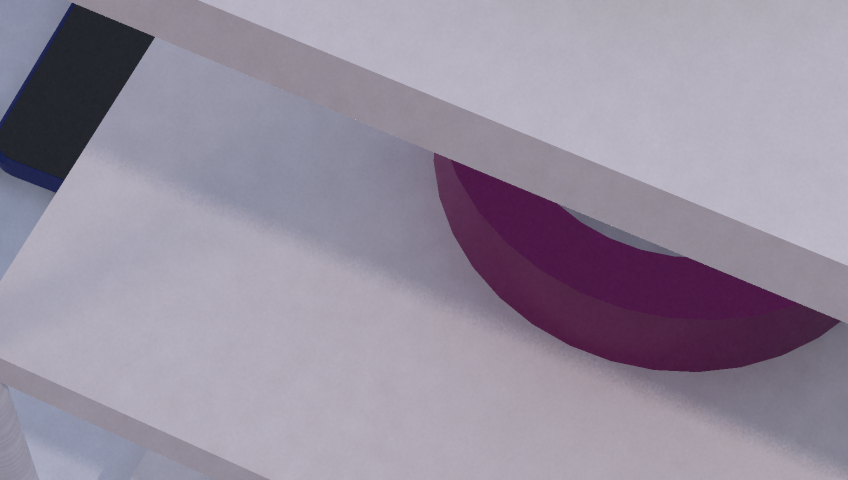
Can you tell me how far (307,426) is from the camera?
44.2cm

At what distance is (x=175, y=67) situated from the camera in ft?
1.580

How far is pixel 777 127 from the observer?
286mm

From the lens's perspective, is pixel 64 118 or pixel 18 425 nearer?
pixel 18 425

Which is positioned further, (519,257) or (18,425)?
(18,425)

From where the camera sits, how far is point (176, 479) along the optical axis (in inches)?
24.05

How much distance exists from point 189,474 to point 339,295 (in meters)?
0.172

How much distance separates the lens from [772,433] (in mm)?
444

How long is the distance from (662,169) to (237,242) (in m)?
0.193

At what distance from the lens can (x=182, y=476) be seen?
24.07 inches

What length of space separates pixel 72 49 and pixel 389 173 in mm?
242

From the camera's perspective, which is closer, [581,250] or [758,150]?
[758,150]

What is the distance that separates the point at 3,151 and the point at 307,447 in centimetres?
25.9

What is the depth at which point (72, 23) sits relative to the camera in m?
0.689

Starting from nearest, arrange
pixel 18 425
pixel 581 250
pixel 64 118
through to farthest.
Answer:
pixel 581 250 → pixel 18 425 → pixel 64 118

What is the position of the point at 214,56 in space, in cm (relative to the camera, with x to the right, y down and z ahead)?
(-2.9, -2.5, 30.4)

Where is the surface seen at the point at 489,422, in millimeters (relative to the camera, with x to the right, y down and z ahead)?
(13, 37, 443)

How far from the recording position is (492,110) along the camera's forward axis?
11.25 inches

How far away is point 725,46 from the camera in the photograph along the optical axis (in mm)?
291

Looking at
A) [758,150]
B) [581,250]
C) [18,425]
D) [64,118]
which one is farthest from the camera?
[64,118]

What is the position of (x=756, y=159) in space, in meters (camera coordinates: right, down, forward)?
(0.043, -0.010, 0.283)

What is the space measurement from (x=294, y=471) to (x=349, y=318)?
3.6 cm

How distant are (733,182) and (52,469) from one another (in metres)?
0.381
